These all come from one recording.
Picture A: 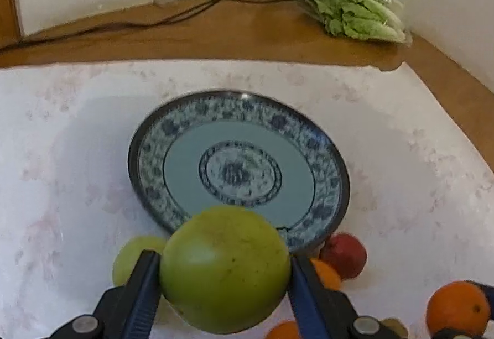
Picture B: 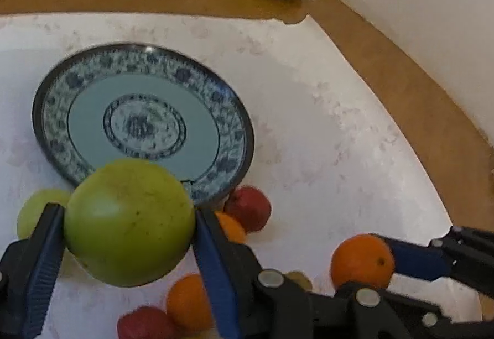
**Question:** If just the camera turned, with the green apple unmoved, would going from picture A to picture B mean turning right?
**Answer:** yes

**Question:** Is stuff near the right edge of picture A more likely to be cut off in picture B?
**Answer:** no

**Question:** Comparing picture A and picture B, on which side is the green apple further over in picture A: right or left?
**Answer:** right

